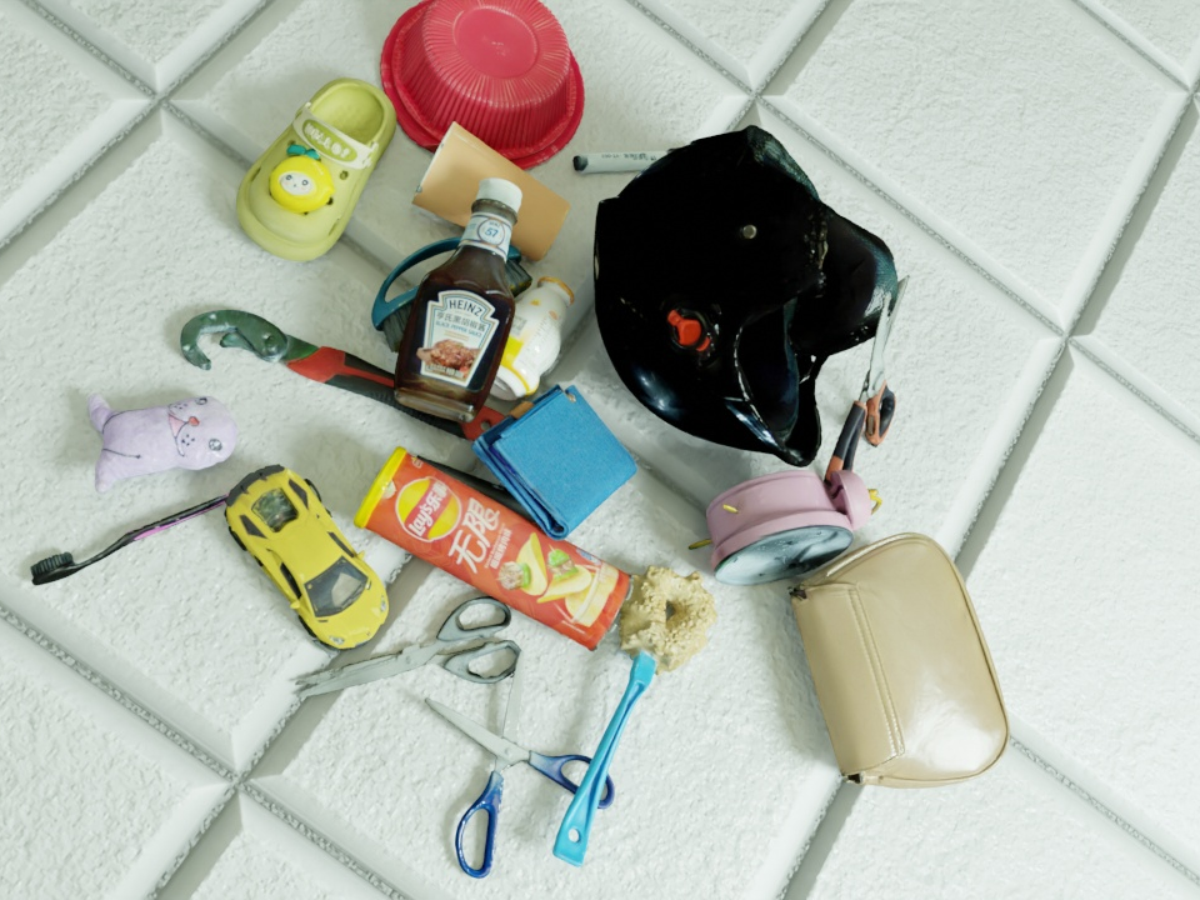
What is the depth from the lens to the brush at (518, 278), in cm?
96.2
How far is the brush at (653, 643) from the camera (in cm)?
90.1
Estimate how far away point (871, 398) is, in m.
0.966
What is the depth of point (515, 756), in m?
0.873
